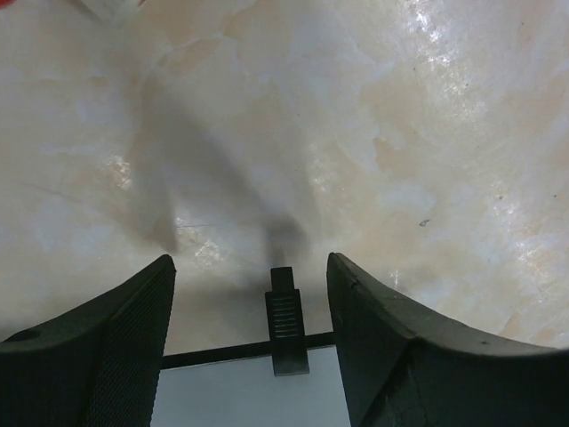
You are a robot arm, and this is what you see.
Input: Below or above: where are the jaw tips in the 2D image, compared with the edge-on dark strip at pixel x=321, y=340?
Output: Above.
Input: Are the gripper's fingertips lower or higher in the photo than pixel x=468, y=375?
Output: Higher.
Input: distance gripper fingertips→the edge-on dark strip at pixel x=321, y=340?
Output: 6.8 centimetres.
